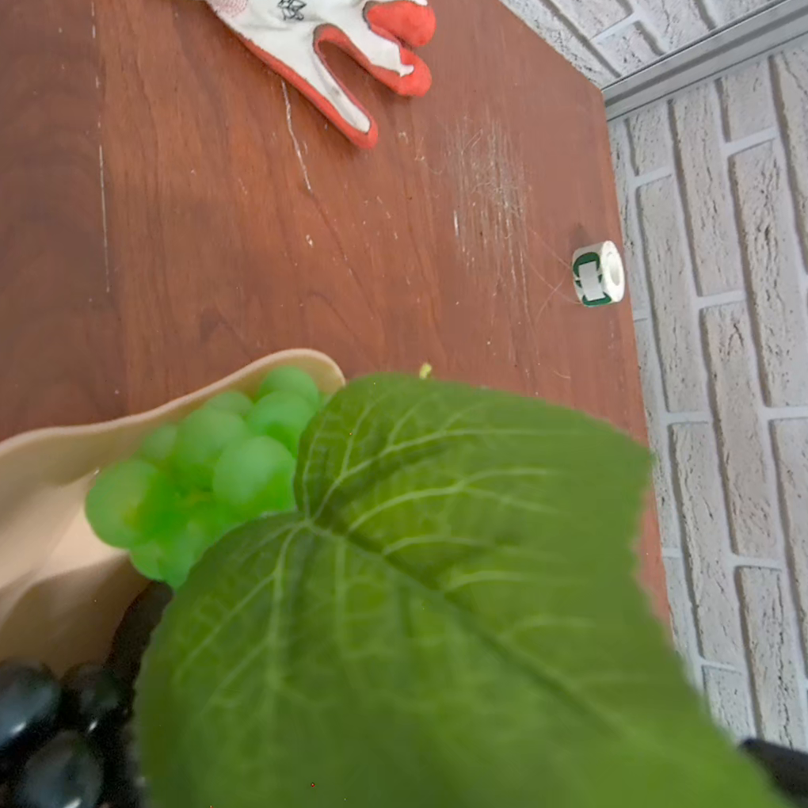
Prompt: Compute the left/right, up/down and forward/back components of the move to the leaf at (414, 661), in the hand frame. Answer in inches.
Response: Right: 0.3 inches / up: 1.5 inches / back: 1.0 inches

